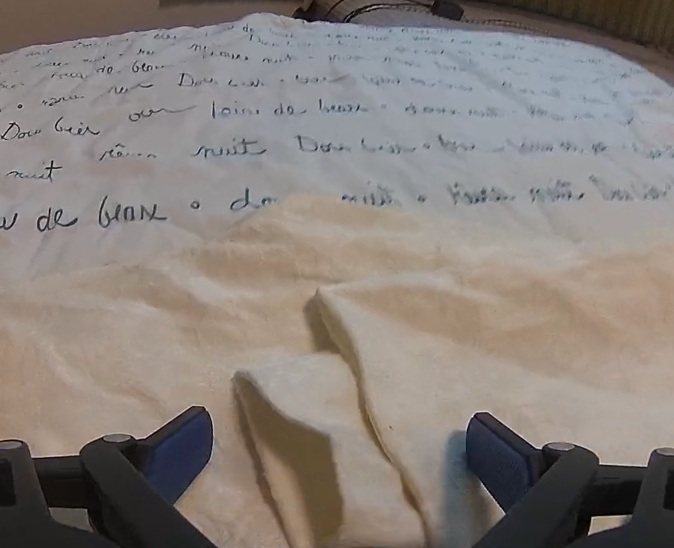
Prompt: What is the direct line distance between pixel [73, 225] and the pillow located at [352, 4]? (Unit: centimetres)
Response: 101.4 centimeters.

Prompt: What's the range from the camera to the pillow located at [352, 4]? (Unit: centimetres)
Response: 103.0 centimeters.

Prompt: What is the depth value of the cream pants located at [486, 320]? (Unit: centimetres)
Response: 18.2 centimeters.

